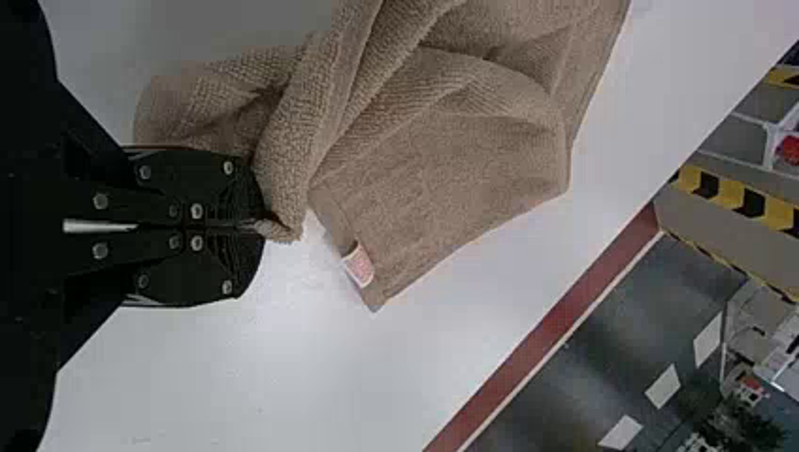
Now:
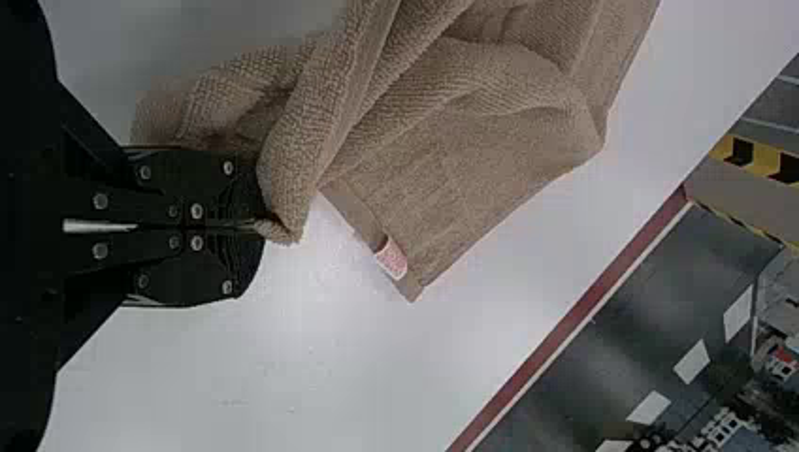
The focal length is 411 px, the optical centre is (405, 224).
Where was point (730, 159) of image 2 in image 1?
[697, 191]
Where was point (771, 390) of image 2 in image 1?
[739, 416]
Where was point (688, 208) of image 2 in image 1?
[660, 236]
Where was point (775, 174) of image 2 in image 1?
[739, 207]
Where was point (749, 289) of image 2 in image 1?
[718, 315]
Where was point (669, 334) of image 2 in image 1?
[640, 356]
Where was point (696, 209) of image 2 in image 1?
[667, 239]
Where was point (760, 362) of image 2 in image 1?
[729, 388]
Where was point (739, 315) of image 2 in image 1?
[709, 341]
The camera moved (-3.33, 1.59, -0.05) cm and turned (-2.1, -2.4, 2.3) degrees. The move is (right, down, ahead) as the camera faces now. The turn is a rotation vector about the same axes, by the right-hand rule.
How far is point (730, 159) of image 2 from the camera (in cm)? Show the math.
Same point in image 1: (697, 191)
Lens distortion: small
With the camera's turn undone = (697, 191) rotated by (2.1, 2.4, -2.3) degrees = (723, 162)
Disparity in x = 723 − 730 = -7 px, too small to triangulate
Depth by eye ≈ 189.2 cm
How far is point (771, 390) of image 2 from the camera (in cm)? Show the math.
Same point in image 1: (739, 416)
Lens distortion: small
With the camera's turn undone = (739, 416) rotated by (2.1, 2.4, -2.3) degrees = (770, 390)
Disparity in x = 770 − 771 = -1 px, too small to triangulate
Depth by eye ≈ 1054.0 cm
